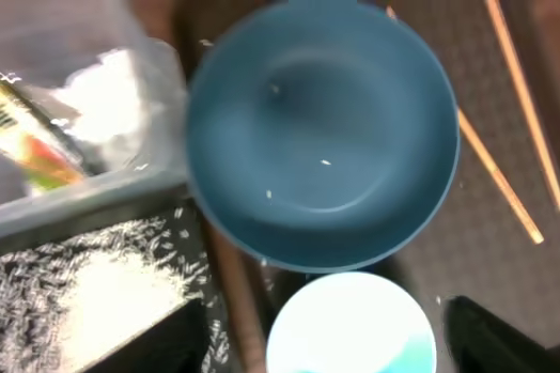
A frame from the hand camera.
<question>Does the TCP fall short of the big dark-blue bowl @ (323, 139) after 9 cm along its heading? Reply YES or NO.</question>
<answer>YES</answer>
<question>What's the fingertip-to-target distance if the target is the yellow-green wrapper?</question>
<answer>27 cm</answer>
